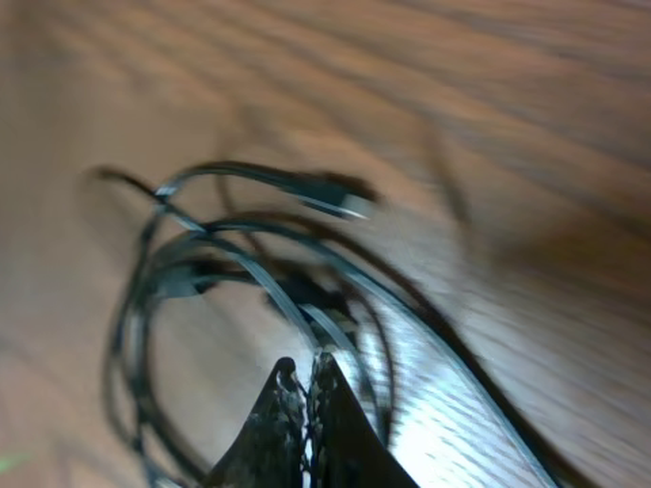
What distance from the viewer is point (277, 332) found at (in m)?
0.171

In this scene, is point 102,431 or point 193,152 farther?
point 102,431

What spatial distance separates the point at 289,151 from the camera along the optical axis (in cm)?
16.7

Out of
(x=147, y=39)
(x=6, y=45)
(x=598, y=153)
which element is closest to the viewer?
(x=598, y=153)

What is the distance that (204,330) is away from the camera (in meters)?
0.191

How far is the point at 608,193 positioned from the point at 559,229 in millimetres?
14

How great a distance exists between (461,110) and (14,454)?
0.346 meters

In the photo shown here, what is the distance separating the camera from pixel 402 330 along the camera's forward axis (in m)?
0.146

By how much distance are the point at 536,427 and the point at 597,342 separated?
29 mm

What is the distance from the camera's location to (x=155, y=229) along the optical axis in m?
0.206

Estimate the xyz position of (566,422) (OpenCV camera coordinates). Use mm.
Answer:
(65, 48, 124)

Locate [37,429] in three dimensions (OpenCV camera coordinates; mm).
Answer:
(-184, 118, 266)

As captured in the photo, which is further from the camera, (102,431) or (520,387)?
(102,431)

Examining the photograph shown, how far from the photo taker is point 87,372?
9.34 inches

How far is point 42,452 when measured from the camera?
0.866ft

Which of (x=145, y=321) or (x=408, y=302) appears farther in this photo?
(x=145, y=321)

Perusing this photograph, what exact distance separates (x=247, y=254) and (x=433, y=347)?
80mm

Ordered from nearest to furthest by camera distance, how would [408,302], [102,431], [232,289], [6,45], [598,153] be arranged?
[598,153], [408,302], [232,289], [102,431], [6,45]

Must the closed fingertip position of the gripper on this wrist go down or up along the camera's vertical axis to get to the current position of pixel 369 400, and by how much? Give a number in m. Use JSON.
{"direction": "down", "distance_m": 0.019}

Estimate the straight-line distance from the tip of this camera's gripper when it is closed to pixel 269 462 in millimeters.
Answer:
39

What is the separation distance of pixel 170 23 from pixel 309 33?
0.262 ft

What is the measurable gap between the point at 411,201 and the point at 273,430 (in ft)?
0.318

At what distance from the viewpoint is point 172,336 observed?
20.1 centimetres

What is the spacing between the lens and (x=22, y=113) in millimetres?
270

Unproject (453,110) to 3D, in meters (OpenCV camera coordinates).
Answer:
(0.039, -0.041, 0.137)

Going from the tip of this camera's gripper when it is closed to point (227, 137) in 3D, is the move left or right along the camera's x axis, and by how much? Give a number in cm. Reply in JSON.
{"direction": "left", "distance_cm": 3.4}

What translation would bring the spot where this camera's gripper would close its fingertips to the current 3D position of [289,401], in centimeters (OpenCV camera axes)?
(0.1, -0.8, -2.2)
